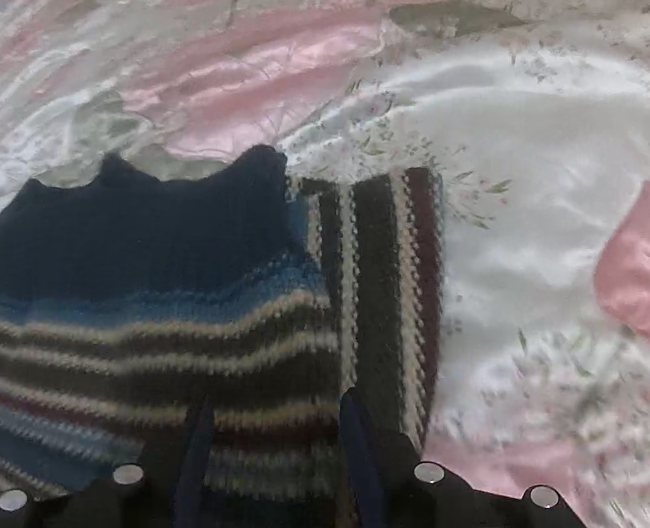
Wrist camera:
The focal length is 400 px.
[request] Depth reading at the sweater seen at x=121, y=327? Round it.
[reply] ~20cm
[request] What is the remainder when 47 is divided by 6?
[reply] The remainder is 5.
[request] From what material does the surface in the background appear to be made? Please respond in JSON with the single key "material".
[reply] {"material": "satin-like fabric"}
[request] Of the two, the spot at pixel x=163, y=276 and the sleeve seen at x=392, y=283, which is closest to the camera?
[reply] the sleeve seen at x=392, y=283
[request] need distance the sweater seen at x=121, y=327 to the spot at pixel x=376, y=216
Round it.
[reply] ~15cm
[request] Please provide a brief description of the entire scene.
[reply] A knitted garment with a dark blue ribbed section and stripes of blue, brown, cream and maroon lies on a glossy white and pink floral cloth. One of its sleeves is folded alongside the body. The dark fingers of a gripper extend over the garment from the bottom of the view.
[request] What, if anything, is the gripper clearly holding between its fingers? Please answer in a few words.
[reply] Nothing is clearly held.
